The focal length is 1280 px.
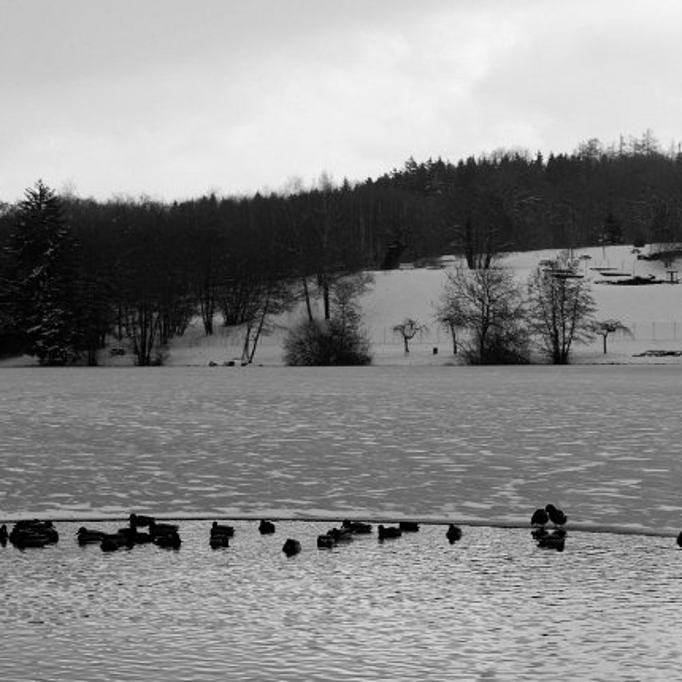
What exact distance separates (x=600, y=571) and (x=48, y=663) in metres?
6.83

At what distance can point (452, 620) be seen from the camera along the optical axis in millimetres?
12033

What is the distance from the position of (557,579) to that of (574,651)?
3268mm

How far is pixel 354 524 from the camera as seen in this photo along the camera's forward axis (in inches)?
680

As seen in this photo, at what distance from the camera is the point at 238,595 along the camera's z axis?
1323 centimetres

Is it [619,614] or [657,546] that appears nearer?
[619,614]

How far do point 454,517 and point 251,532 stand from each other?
3.22 meters

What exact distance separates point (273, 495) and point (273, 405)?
23.0 meters

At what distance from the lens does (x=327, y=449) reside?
28146 mm

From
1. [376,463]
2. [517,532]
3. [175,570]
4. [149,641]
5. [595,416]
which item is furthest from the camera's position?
[595,416]

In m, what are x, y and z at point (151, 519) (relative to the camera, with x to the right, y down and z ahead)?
(-2.57, 2.42, 17.24)

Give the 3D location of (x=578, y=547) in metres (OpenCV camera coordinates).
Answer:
(3.00, 2.62, 16.30)

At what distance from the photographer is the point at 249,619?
39.6 feet

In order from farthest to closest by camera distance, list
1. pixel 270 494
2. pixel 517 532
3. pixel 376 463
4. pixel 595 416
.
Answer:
pixel 595 416, pixel 376 463, pixel 270 494, pixel 517 532

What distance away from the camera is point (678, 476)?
23.2 metres

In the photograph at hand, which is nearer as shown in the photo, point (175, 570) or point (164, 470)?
point (175, 570)

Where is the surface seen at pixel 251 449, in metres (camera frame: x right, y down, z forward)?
(-1.97, 2.39, 28.10)

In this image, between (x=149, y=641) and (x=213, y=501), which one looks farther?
(x=213, y=501)

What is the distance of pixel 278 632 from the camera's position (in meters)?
11.6

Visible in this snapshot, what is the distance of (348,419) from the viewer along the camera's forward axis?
121ft

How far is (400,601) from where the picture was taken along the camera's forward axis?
12900 mm

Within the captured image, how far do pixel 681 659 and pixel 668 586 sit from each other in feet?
10.6

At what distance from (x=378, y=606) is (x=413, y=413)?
27.0 metres
